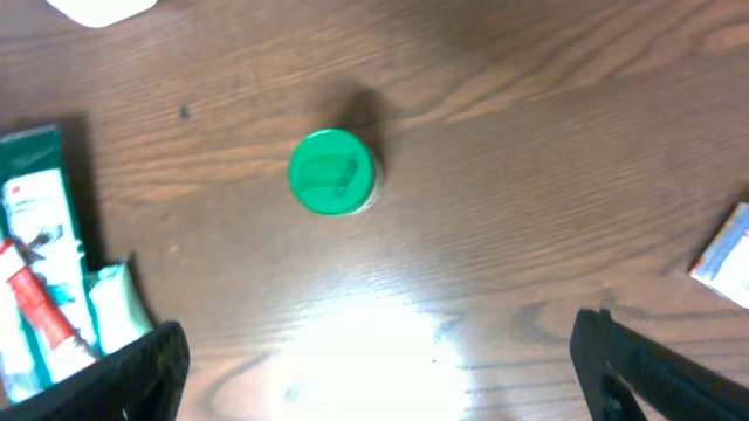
(1) sideways move needed to align with the green lid in mm? Just the number. Count right as positive.
Solution: -31
(2) Should the TCP slide left or right to align with the package at (721,268)?
Solution: right
(3) How far to go forward till I'm level with the green lid in mm? Just the number.
Solution: 201
